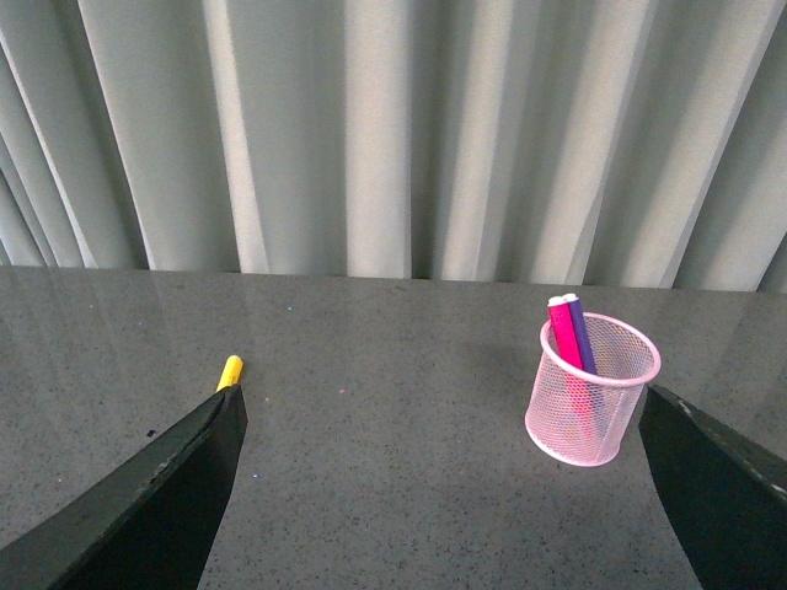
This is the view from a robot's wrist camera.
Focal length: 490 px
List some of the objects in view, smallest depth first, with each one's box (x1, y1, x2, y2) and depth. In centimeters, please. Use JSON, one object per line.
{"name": "purple marker", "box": [563, 293, 598, 375], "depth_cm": 37.3}
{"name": "pink marker", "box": [547, 296, 593, 436], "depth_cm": 37.7}
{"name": "pink mesh cup", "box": [525, 312, 660, 467], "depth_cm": 38.0}

